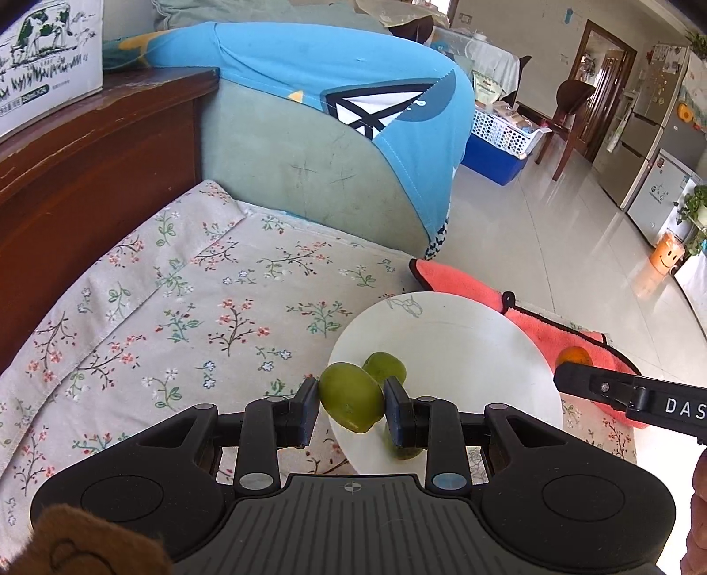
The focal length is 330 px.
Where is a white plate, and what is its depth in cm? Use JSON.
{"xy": [460, 352], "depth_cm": 28.3}
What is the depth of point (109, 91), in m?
0.204
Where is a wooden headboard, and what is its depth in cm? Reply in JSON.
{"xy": [143, 146], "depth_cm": 25.5}
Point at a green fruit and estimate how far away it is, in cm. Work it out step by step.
Pixel: (349, 394)
Opposite edges: (324, 370), (376, 422)
Apparent size = sqrt((376 - 324)^2 + (422 - 370)^2) = 74 px
True size: about 3.3 cm
Distance = focal length * true size / apparent size = 330 * 3.3 / 74 = 14.7 cm
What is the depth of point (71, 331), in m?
0.197
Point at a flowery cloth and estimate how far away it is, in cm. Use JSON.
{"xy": [224, 300], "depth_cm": 28.6}
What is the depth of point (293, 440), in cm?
10.0
